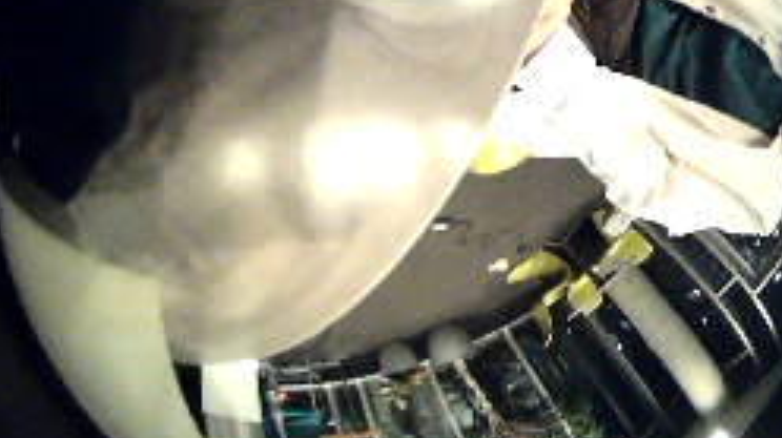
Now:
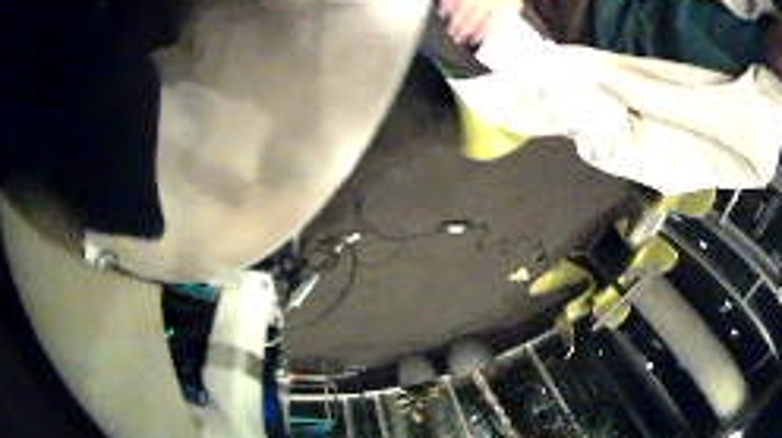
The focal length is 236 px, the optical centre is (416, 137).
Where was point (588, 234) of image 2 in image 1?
[565, 226]
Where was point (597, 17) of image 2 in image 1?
[644, 39]
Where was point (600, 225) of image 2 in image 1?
[577, 217]
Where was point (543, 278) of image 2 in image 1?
[521, 267]
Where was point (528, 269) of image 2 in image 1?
[507, 259]
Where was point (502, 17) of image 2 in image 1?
[554, 27]
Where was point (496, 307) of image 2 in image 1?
[475, 295]
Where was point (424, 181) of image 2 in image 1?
hidden
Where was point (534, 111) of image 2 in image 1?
[557, 139]
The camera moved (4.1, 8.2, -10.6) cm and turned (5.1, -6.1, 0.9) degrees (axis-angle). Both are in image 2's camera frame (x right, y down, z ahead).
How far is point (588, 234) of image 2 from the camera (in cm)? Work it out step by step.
In image 1: (565, 226)
Lens distortion: too large to triangulate
Depth ≈ 193.7 cm
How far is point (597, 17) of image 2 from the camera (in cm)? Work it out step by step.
In image 1: (644, 39)
Lens distortion: too large to triangulate
Depth ≈ 32.4 cm
